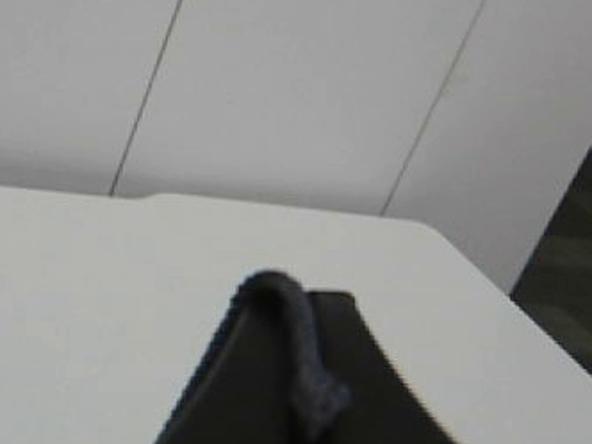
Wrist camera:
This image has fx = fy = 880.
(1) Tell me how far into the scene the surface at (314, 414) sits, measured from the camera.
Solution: Approximately 91 millimetres
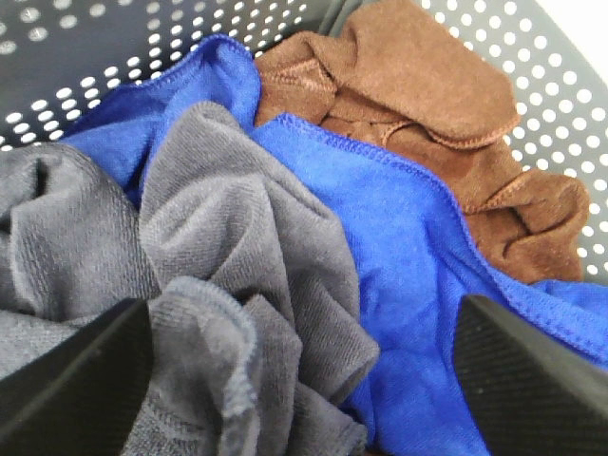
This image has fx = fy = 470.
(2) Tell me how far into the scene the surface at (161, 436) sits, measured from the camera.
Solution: Approximately 147 millimetres
